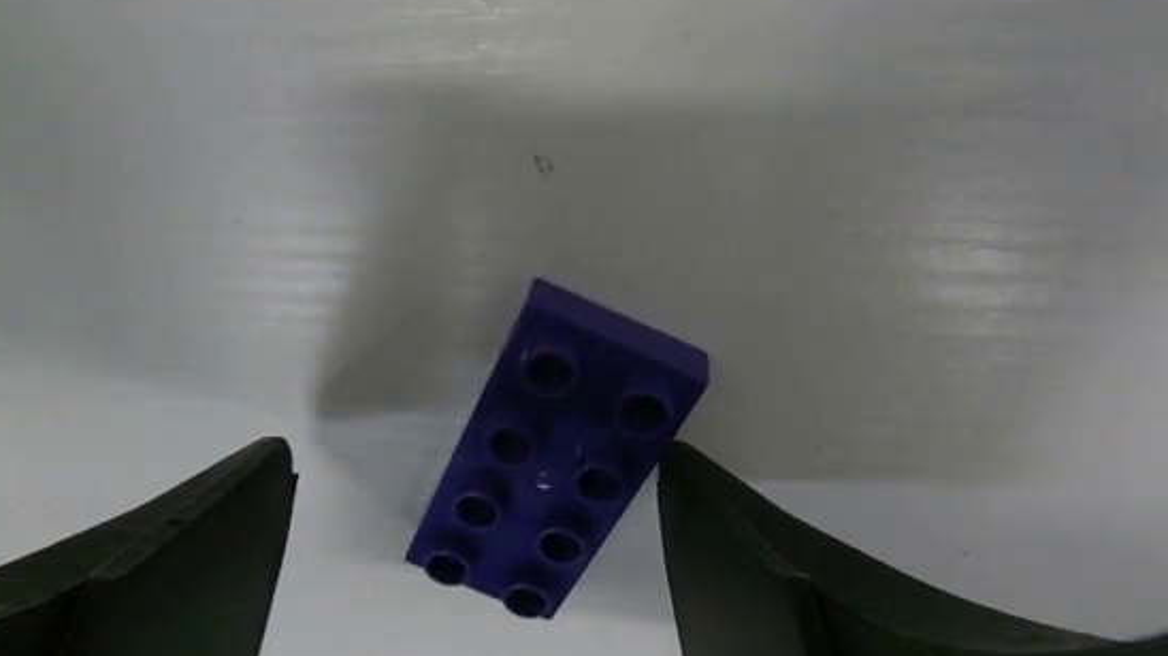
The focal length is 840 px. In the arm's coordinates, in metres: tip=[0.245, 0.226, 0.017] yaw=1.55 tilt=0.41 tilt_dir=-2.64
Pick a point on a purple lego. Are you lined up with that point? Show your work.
Purple lego: at (561, 452)
Going straight down, the gripper lands at: (471, 461)
Offset right in the image: about 0.017 m
Offset up in the image: about 0.009 m
Image right, in the arm's axes = (cos(yaw), sin(yaw)) = (cos(1.55), sin(1.55)) = (0.021, 1.000)
Image up, in the arm's axes = (-sin(yaw), cos(yaw)) = (-1.000, 0.021)
Move = offset right * image right + offset up * image up = 0.017 * (0.021, 1.000) + 0.009 * (-1.000, 0.021) = (-0.009, 0.017) m
New position = tip + move = (0.245, 0.226) + (-0.009, 0.017) = (0.236, 0.243) m
Distance to move = sqrt((-0.009)^2 + 0.017^2) = 0.019 m
Lined up (within 0.02 m)? 0.019 < 0.02, so yes
